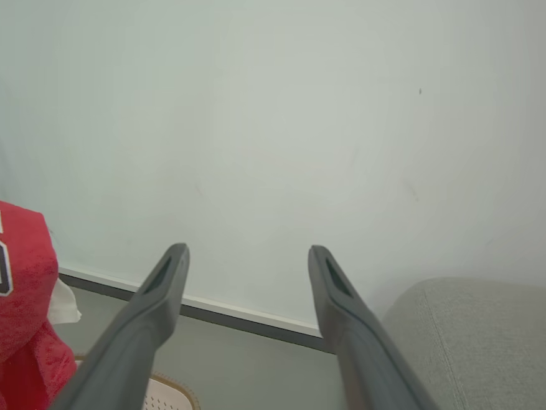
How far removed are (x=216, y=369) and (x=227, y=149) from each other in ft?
1.602

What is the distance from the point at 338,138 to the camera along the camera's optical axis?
0.577 m

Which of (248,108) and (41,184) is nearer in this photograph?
(248,108)

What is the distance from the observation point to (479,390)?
0.278 m

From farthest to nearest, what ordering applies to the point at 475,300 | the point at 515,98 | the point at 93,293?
1. the point at 93,293
2. the point at 515,98
3. the point at 475,300

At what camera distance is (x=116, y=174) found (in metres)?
0.713

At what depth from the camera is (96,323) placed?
2.436 feet

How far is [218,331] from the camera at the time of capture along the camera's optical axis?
758 mm

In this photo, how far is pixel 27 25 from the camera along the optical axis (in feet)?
2.119

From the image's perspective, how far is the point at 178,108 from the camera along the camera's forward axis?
0.629 meters

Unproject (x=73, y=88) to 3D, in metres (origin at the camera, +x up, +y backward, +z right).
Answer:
(0.262, -0.670, -0.447)

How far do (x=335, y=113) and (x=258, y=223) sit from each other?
0.268 metres

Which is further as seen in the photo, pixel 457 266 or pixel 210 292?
pixel 210 292

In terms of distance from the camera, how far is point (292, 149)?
1.975ft

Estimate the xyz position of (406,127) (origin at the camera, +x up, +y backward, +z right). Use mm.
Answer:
(132, -545, 228)

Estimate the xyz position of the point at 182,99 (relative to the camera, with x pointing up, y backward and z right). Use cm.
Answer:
(21.2, -62.2, -18.3)

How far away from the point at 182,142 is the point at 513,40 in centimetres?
58.6

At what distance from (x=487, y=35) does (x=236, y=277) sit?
2.110 feet

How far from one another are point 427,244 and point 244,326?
0.472 m

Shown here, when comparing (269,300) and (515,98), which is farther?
(269,300)

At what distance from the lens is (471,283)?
0.444 meters

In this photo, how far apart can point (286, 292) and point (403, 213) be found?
311 millimetres

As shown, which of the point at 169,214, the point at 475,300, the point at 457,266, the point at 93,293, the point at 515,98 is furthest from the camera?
the point at 93,293
